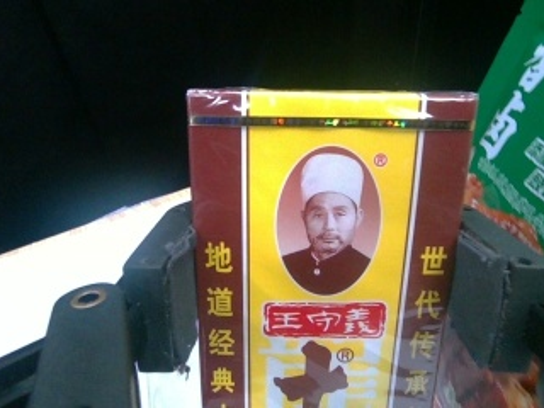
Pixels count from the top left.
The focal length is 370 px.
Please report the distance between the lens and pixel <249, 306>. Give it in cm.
8.6 centimeters.

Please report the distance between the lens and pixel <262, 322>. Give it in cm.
8.7 centimeters.

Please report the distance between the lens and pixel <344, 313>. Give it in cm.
8.6 centimeters.

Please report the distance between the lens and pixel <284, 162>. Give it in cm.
7.8 centimeters.

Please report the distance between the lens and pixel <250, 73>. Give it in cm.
116.7 centimeters.

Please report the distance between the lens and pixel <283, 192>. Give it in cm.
8.0 centimeters.

